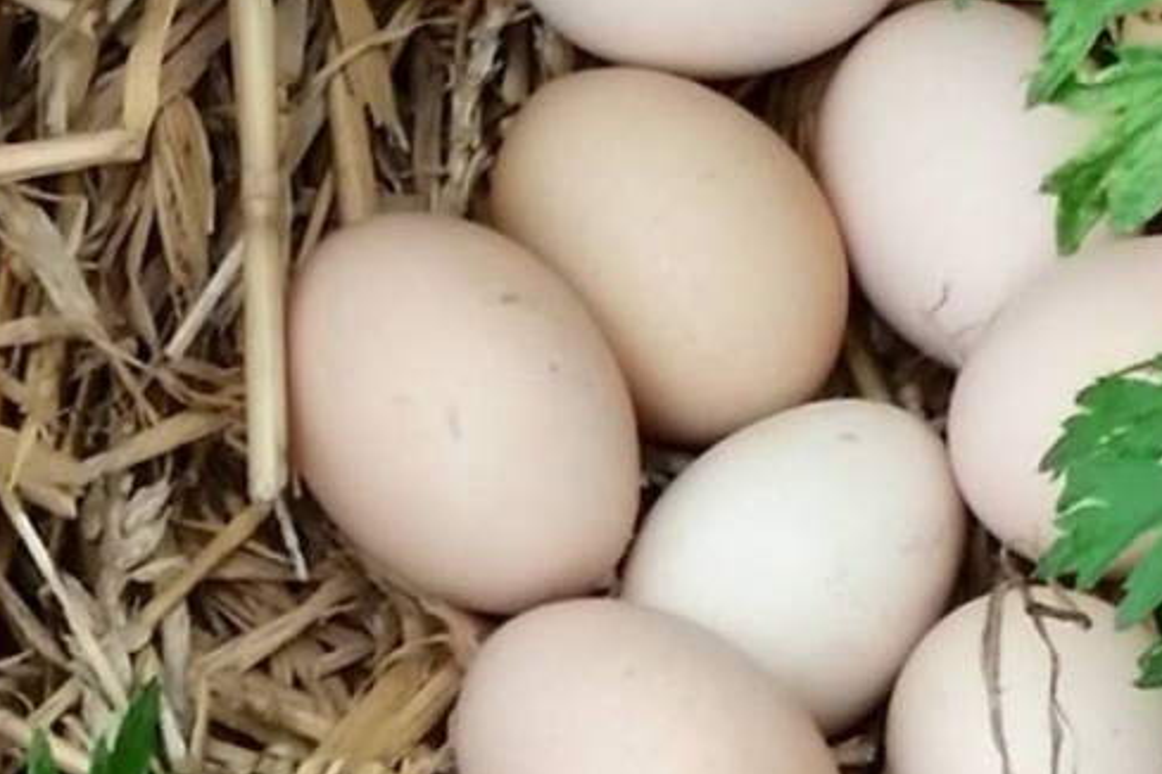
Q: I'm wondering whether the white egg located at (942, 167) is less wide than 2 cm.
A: No.
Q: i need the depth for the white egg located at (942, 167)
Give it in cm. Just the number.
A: 55.0
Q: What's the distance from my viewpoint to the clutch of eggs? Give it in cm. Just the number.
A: 55.4
